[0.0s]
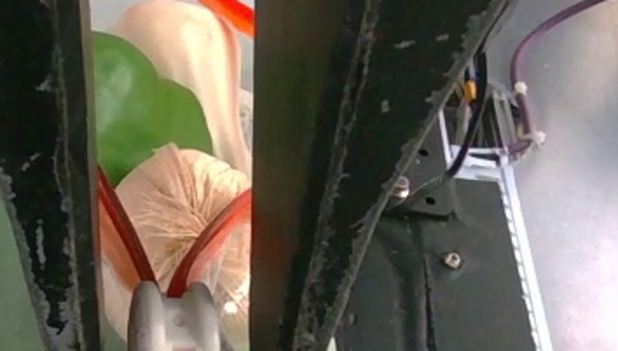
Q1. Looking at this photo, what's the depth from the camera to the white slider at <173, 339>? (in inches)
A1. roughly 3.9 in

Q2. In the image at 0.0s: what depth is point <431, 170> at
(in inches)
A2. roughly 19.3 in

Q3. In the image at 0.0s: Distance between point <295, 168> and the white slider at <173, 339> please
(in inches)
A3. roughly 1.1 in

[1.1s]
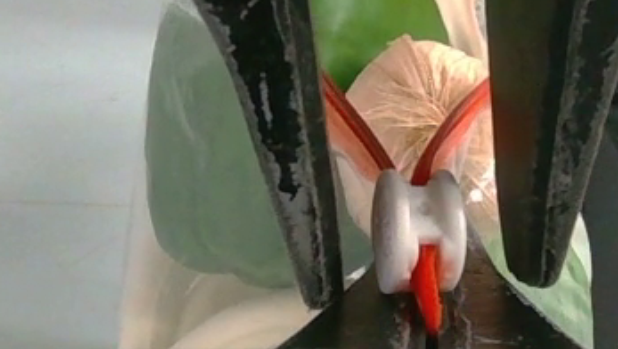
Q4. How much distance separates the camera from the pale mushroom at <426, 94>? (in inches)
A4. roughly 6.2 in

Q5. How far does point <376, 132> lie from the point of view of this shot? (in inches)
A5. roughly 6.1 in

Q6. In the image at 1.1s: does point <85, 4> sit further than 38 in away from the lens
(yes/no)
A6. no

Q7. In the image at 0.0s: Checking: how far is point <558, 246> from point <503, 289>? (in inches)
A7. roughly 2.3 in

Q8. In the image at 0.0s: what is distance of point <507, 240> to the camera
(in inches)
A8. roughly 18.7 in

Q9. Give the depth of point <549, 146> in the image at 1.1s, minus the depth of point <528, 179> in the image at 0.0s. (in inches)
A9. -16.9 in

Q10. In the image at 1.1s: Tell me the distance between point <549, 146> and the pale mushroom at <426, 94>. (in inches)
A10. roughly 2.7 in

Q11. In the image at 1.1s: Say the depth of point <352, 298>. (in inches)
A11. roughly 3.9 in

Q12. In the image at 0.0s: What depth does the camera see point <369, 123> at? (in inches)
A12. roughly 3.2 in

